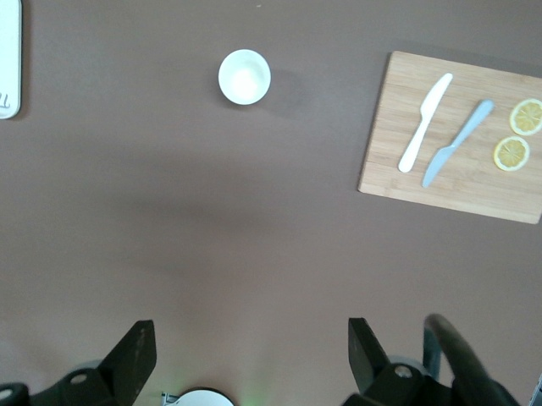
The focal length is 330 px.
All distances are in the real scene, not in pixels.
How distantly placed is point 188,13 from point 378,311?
63.9cm

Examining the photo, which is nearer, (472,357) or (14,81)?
(472,357)

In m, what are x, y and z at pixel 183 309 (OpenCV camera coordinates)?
(-0.179, 0.210, 0.653)

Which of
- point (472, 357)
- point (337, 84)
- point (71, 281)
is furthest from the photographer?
point (71, 281)

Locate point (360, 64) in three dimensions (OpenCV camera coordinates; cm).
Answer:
(14.6, -23.4, 54.5)

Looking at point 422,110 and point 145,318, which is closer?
point 422,110

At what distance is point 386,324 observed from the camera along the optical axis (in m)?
0.646

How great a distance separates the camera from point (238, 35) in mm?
543

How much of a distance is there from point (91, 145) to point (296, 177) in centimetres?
37.5

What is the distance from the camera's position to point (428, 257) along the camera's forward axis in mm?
613

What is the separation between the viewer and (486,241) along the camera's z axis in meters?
0.603

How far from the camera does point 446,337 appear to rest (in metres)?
0.121

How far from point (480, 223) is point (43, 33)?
83.7 centimetres

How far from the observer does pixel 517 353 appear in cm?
65.2

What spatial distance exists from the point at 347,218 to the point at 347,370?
326mm

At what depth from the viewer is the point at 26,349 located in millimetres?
685

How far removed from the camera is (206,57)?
552 mm
